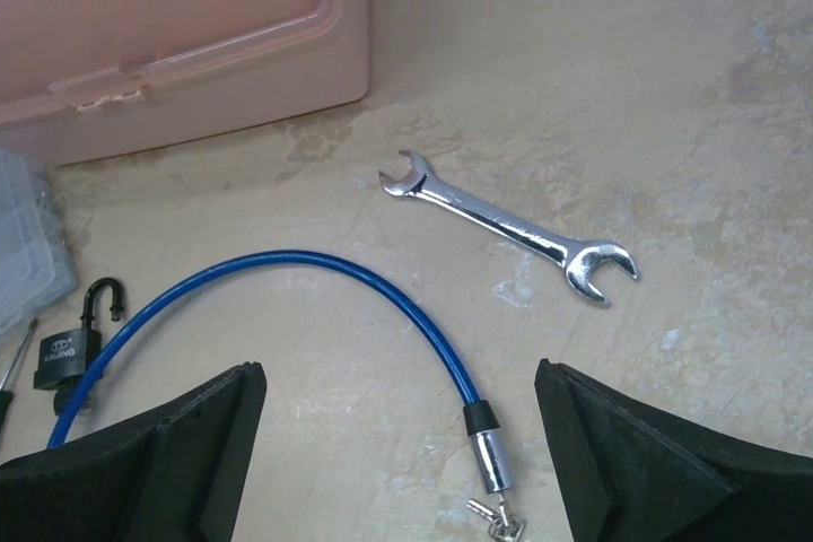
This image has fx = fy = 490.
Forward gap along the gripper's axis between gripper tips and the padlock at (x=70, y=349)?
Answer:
18.2 centimeters
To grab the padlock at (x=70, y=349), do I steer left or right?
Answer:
left
